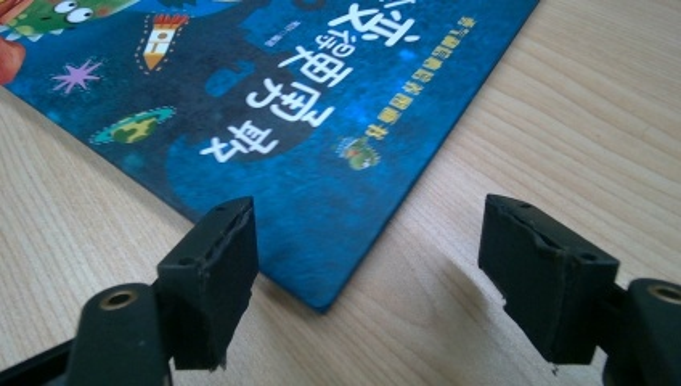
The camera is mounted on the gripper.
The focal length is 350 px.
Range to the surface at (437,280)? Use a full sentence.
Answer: In this image, the depth of the surface at (437,280) is roughly 11 cm.
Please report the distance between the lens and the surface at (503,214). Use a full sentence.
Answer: In camera coordinates, the surface at (503,214) has a depth of 8 cm.
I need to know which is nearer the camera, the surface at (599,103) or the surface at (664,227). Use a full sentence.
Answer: Checking the surface at (599,103) against the surface at (664,227), the one with less depth is the surface at (664,227).
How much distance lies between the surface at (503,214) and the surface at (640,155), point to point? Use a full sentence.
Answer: Going straight from the surface at (503,214) to the surface at (640,155) covers 10 cm.
